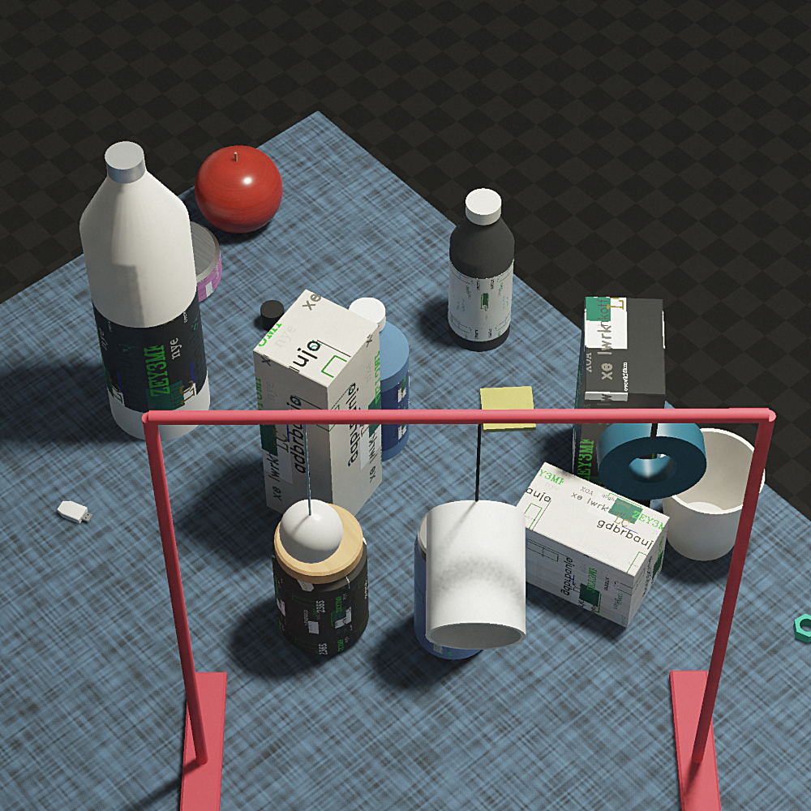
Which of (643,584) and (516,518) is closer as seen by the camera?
(516,518)

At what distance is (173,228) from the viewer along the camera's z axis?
5.787 feet

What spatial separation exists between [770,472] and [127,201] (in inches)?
54.02

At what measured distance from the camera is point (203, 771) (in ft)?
5.67

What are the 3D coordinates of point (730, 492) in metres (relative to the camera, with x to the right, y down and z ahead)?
(0.274, 0.073, 1.872)

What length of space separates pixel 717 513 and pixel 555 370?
0.858ft

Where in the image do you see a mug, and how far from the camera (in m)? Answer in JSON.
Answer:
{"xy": [475, 575], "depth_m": 1.441}

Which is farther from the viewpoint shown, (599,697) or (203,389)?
(203,389)

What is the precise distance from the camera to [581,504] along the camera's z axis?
180.3 cm

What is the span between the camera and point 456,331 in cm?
199.3

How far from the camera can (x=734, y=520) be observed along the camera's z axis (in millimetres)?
1805

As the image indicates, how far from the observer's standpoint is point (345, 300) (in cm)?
203.9

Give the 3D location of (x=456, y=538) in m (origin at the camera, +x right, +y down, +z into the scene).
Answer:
(0.034, 0.087, 1.453)

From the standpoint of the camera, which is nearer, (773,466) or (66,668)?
(66,668)

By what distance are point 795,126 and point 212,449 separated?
1.60m

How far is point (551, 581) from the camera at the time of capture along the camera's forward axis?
1831 mm

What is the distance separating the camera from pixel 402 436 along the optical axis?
1921mm

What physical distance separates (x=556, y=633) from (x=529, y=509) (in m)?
0.11

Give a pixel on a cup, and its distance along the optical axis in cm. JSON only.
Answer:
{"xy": [711, 494], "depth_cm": 188.6}
